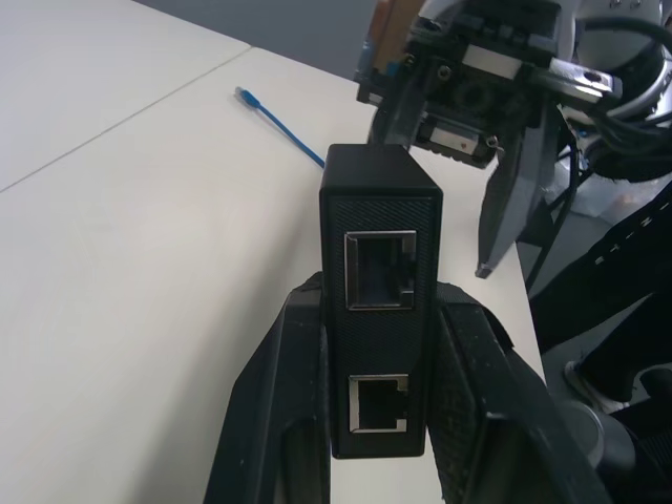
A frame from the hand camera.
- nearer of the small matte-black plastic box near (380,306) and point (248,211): the small matte-black plastic box near (380,306)
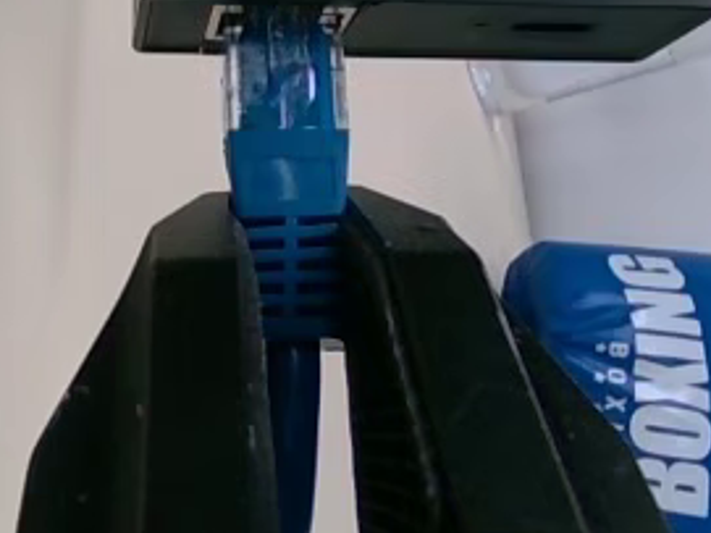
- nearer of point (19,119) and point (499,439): point (499,439)
